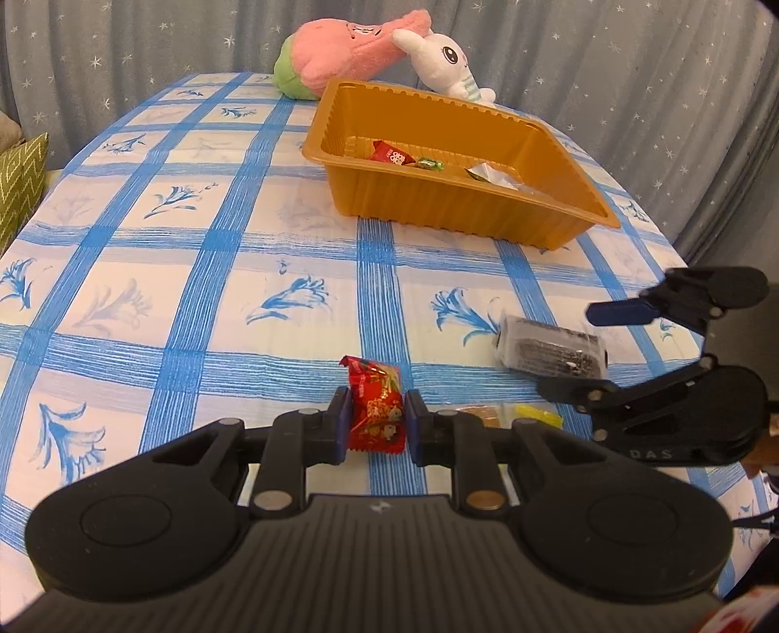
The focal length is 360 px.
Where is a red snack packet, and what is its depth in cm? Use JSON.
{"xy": [375, 408], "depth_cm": 14.1}
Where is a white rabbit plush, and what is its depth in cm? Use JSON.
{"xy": [447, 62], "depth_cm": 40.9}
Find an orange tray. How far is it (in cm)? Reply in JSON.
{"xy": [466, 214], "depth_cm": 27.9}
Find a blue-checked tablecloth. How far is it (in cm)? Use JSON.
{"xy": [194, 272], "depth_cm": 22.1}
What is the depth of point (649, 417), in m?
0.126
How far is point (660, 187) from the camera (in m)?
0.866
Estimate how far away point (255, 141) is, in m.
0.354
